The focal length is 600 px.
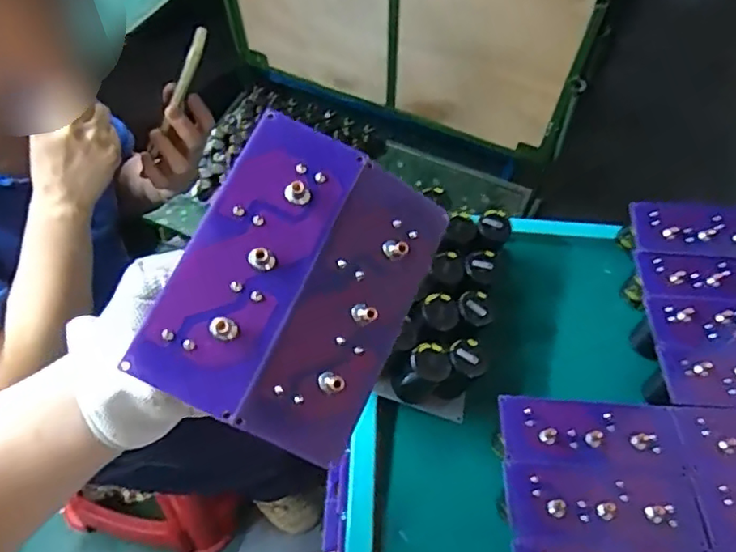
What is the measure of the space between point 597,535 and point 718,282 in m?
0.290

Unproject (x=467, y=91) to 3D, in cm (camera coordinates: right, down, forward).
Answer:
(23.4, -43.2, 140.1)

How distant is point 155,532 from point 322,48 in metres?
1.205

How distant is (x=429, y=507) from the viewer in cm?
47.2

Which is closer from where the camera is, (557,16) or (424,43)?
(557,16)

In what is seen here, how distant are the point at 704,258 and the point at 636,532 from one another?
28.8 centimetres

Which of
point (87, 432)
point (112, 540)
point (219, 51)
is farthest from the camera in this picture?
point (219, 51)

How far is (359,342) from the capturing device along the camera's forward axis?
278 millimetres

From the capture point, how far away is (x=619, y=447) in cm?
45.6

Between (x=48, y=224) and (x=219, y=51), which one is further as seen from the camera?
(x=219, y=51)

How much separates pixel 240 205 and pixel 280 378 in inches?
3.18

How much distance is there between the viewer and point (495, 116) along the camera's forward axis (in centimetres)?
142.3

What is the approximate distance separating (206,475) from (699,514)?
643mm

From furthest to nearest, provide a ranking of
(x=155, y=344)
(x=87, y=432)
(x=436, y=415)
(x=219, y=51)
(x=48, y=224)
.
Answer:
1. (x=219, y=51)
2. (x=48, y=224)
3. (x=436, y=415)
4. (x=87, y=432)
5. (x=155, y=344)

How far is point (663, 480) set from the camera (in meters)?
0.442

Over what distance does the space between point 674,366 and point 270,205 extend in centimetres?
40.1

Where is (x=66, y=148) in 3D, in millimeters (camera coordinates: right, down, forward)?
(-278, -118, 552)

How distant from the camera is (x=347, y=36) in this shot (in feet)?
4.934

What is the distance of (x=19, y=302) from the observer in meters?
0.585

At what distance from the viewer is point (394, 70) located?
1500 millimetres

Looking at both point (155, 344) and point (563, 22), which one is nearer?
point (155, 344)

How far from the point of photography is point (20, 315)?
587 mm

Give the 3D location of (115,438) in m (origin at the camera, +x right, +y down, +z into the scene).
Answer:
(-0.136, 0.087, 0.321)
